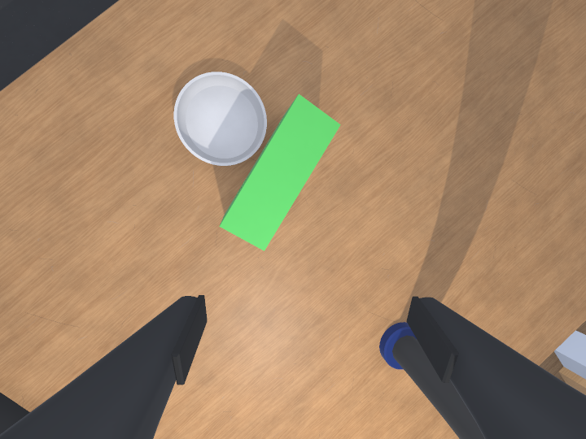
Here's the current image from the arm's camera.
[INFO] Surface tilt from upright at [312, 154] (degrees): 90
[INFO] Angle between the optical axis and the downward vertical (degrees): 14
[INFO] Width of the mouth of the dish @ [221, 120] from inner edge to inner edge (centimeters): 12.3
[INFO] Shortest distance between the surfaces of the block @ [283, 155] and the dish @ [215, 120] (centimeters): 0.7
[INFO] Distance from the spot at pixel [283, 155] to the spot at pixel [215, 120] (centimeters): 15.0
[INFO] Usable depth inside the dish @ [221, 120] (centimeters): 2.0
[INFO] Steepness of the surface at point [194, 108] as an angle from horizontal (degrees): 0
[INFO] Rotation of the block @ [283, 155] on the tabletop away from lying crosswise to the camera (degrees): 58
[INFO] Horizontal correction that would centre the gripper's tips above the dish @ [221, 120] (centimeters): 13.8
